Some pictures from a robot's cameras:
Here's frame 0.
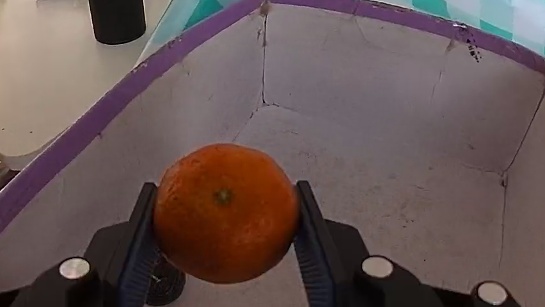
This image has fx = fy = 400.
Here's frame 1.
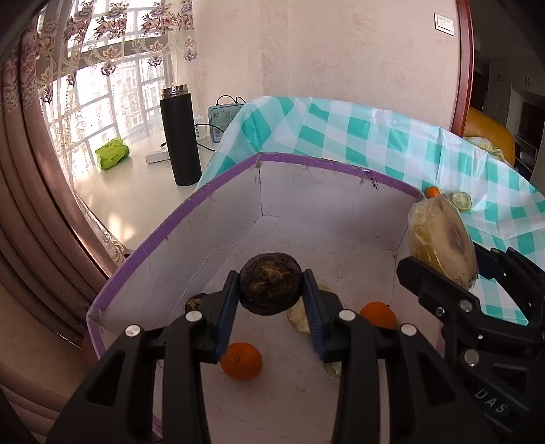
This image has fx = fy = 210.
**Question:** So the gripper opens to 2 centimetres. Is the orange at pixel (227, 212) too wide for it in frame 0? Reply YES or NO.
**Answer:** YES

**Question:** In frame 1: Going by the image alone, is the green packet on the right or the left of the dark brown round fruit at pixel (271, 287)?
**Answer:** left

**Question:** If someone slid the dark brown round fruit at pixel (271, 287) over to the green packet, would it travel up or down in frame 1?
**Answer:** up

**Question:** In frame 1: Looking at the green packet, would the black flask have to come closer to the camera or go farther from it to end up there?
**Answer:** farther

